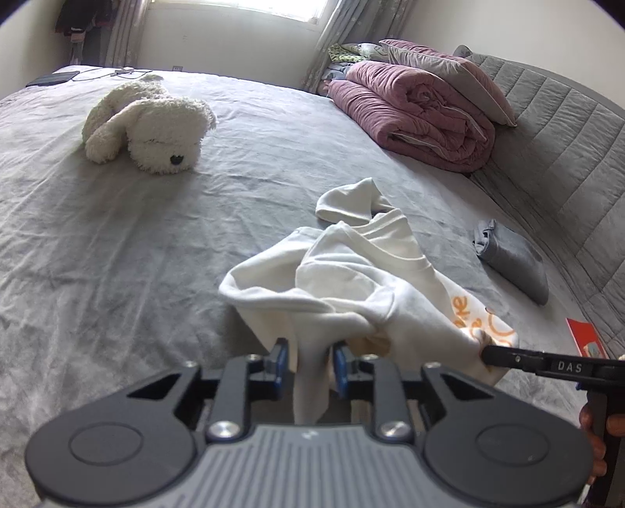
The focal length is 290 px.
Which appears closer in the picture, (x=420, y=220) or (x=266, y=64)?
(x=420, y=220)

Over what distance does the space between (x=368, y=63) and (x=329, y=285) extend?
1.191m

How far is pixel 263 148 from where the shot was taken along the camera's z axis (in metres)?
0.539

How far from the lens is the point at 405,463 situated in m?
0.048

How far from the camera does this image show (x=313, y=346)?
0.148 meters

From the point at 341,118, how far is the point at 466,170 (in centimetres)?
52.3

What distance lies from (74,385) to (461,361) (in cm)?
28.5

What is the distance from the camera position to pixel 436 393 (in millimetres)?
74

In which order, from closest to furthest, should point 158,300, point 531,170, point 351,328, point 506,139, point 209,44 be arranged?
point 351,328 → point 158,300 → point 531,170 → point 506,139 → point 209,44

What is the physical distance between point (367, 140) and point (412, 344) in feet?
2.711

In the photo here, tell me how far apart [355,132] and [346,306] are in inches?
34.70

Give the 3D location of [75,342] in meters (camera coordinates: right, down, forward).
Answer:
(-0.185, 0.053, 0.172)

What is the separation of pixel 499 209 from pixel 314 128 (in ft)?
2.176

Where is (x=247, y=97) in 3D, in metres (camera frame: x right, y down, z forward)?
(-0.209, -0.603, 0.841)

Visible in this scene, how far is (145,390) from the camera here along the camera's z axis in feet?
0.246

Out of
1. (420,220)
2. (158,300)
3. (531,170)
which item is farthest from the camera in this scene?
(531,170)

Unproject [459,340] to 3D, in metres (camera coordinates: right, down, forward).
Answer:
(0.106, 0.045, 0.183)

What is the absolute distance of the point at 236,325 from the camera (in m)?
0.241

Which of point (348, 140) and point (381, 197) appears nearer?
point (381, 197)

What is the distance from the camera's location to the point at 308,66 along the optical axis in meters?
1.883

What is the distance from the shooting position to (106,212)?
282 millimetres

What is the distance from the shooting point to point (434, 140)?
870 mm

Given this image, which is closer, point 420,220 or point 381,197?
point 381,197
